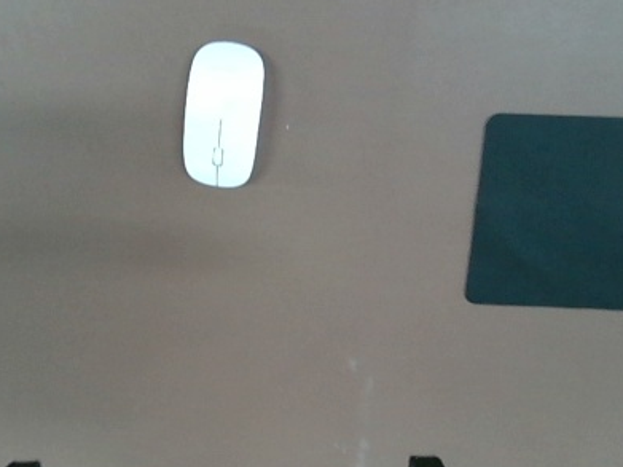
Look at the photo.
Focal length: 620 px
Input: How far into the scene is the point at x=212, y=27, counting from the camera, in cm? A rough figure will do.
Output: 47cm from the camera.
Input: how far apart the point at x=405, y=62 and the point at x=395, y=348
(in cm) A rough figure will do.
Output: They're about 24cm apart.
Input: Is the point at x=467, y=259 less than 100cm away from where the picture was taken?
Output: Yes.
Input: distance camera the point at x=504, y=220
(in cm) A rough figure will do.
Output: It's 52cm away.
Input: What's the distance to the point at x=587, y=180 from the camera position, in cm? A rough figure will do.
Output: Approximately 51cm.
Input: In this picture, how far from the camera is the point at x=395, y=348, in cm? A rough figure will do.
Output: 55cm from the camera.
